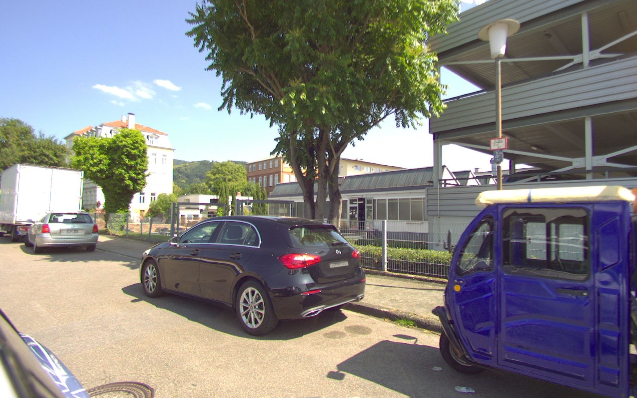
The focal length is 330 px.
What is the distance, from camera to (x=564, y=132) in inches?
467

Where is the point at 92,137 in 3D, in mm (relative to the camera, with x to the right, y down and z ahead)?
(-40047, -10538, 59855)

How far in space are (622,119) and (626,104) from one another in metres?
2.01

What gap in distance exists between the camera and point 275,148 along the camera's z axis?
12.3 meters

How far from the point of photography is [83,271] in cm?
914

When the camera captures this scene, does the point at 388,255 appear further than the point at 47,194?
No

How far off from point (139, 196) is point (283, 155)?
1119 cm

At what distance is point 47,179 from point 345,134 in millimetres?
13568

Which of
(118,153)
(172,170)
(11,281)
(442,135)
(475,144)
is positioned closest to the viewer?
(11,281)

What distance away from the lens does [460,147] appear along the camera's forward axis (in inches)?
558

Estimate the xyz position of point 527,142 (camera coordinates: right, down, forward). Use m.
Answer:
(8.78, -2.21, 13.58)

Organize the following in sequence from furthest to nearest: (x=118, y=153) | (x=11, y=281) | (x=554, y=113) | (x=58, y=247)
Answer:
1. (x=118, y=153)
2. (x=58, y=247)
3. (x=554, y=113)
4. (x=11, y=281)

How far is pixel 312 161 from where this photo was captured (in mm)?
11447

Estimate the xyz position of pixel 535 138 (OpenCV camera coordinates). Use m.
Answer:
(8.70, -2.25, 12.97)

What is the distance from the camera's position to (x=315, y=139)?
10.7 metres

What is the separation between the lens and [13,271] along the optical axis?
9.09 metres

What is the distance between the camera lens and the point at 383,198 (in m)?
31.6

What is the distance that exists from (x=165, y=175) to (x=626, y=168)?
2637 inches

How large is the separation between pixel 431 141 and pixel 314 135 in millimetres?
5868

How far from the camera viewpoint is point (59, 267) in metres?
9.72

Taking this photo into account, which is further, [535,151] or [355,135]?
[535,151]

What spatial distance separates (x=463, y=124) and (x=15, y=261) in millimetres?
16114

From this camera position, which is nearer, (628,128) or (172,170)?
(628,128)
